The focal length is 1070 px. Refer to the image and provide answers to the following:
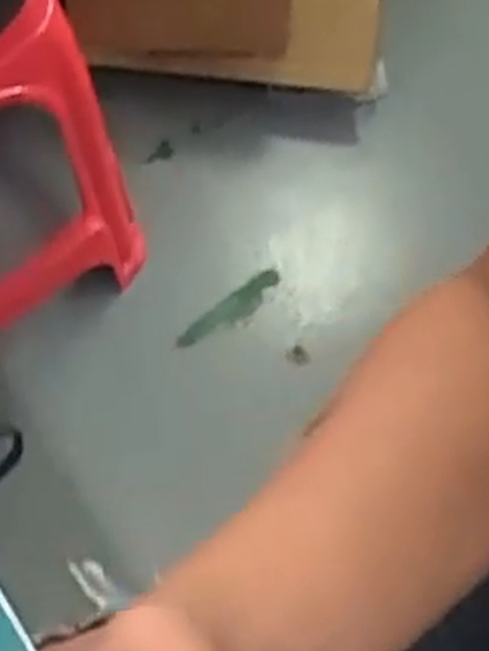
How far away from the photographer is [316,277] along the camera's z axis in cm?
138.2

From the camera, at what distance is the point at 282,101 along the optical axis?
1.355 m

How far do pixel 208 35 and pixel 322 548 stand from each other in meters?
1.039

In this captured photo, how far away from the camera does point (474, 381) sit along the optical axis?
15.37 inches

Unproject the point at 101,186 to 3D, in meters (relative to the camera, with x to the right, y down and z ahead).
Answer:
(-0.150, -0.146, 1.102)

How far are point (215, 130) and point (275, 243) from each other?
16.2 centimetres

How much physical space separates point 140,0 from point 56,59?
1.147 ft

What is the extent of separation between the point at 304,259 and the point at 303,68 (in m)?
0.246

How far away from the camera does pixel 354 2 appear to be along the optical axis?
136.7 cm

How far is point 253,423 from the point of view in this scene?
51.10 inches

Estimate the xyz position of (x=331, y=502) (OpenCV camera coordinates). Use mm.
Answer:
(27, 54, 345)

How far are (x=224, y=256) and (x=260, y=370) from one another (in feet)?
0.545

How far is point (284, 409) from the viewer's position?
1.284 metres

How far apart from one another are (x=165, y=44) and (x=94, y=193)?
281 mm

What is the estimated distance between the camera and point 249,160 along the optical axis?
53.04 inches

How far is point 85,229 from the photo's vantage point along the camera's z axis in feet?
3.665

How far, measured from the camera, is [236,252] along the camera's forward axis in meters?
1.341

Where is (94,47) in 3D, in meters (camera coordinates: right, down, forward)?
(-0.183, -0.338, 1.261)
